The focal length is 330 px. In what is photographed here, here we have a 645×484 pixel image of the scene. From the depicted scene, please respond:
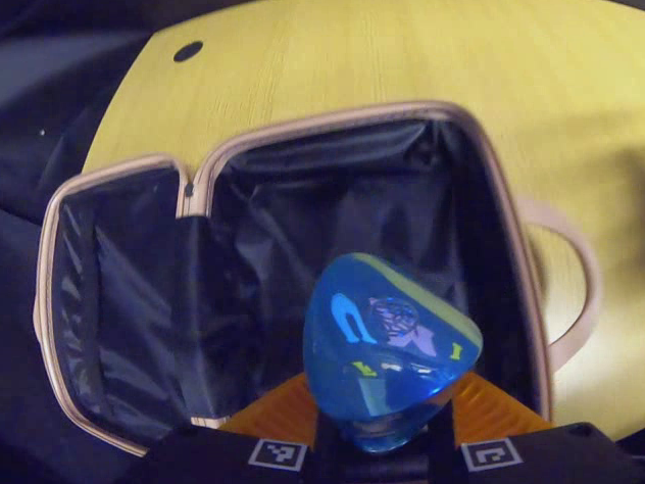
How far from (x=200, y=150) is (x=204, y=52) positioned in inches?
8.93

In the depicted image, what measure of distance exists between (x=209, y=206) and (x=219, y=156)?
46 mm

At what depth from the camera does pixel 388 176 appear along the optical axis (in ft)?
0.83

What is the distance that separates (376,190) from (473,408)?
20.1 centimetres

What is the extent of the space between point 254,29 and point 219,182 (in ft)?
1.10

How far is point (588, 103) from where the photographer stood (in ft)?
0.79

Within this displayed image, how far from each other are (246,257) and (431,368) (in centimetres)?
21.7

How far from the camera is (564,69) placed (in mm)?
259

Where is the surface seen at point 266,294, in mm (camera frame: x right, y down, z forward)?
(-47, 49, 263)

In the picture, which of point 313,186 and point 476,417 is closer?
point 476,417

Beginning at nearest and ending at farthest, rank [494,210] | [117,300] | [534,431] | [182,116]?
1. [534,431]
2. [494,210]
3. [117,300]
4. [182,116]

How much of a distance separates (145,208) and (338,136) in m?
0.19

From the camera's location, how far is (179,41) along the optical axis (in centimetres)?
43.7

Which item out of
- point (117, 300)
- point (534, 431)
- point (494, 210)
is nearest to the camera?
point (534, 431)

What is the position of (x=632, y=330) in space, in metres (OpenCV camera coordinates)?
(0.265, 0.102, 0.182)

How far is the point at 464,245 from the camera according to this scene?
0.735 feet

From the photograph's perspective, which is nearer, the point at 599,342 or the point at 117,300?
the point at 599,342

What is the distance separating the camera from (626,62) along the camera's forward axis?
0.23 metres

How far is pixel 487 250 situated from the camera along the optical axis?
7.65 inches

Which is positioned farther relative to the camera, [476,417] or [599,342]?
[599,342]

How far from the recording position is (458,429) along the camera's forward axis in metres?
0.08

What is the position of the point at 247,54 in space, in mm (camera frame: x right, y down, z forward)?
(-119, -287, 378)

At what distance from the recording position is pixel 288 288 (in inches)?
10.20
